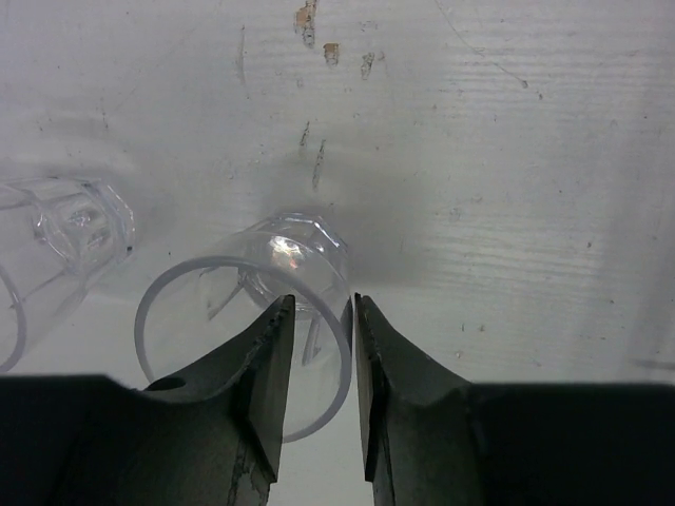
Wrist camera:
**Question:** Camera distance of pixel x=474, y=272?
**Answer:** 17.1 cm.

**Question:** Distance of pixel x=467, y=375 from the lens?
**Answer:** 19.0 cm.

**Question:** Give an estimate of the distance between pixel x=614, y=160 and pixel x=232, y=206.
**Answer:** 14.8 cm.

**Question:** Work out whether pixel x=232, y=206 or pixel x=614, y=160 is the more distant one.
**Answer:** Pixel x=232, y=206.

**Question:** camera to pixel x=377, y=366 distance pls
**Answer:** 8.6 cm.

